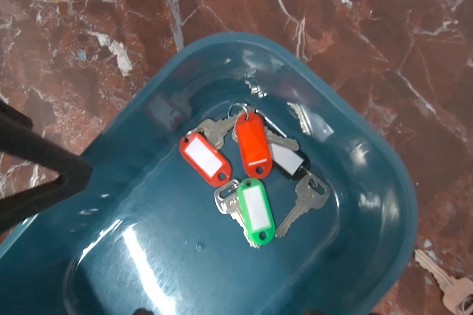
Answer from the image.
Query: Measure the width of the green-tagged key at x=250, y=191 from the image.
Result: 2.2 centimeters
Query: Camera-to-silver key at x=309, y=199 range?
Result: 19.1 centimeters
